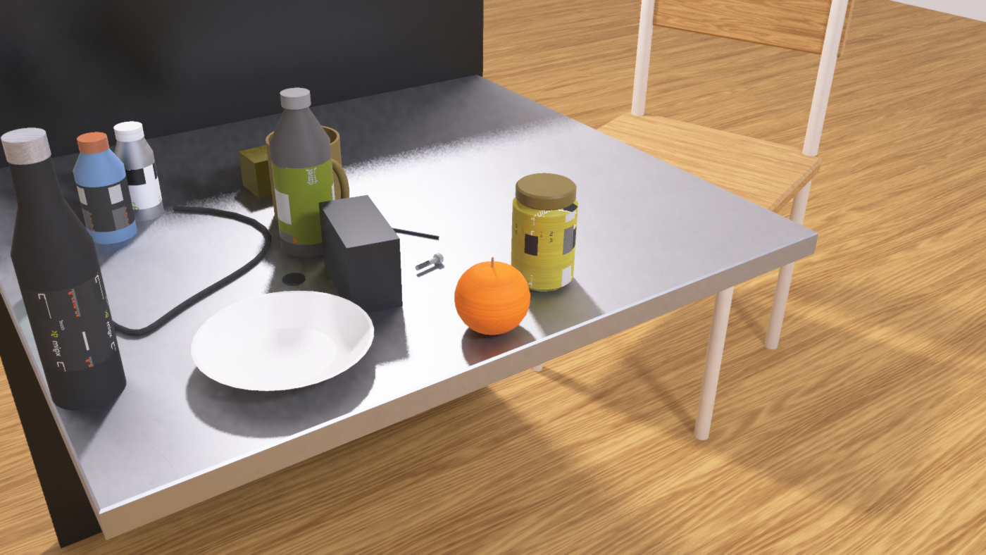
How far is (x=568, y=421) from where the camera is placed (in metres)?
1.782

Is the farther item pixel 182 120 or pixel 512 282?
pixel 182 120

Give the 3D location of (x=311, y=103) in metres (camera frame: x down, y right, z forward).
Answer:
(-0.270, -0.281, 1.403)

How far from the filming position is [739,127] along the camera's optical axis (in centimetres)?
322.4

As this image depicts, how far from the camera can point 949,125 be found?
326.5cm

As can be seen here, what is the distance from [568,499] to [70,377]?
3.379 ft

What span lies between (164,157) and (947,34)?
13.873 ft

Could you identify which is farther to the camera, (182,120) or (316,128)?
(182,120)

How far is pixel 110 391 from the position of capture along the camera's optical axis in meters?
0.761

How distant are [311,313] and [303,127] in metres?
0.199

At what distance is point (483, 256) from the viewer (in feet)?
3.263

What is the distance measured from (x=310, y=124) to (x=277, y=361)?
26.4cm

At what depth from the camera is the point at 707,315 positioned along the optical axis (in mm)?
2130

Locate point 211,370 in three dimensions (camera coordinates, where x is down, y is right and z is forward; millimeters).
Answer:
(79, -240, 770)

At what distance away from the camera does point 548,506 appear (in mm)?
1580

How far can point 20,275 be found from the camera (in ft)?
2.276

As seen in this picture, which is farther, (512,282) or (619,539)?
(619,539)

